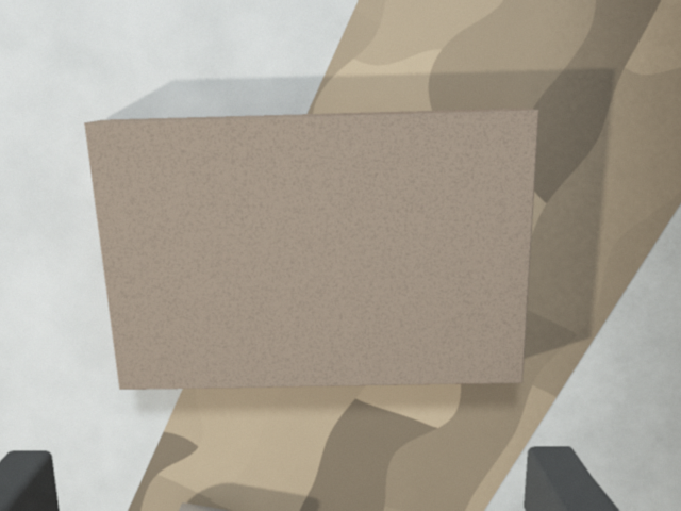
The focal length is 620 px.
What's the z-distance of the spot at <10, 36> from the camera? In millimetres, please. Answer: 327
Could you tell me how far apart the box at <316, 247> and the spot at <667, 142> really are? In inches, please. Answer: 7.8
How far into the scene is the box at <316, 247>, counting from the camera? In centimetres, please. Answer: 33.0
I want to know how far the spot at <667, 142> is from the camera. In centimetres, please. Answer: 34.1
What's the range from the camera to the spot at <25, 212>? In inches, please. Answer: 13.9
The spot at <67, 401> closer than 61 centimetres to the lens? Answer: Yes
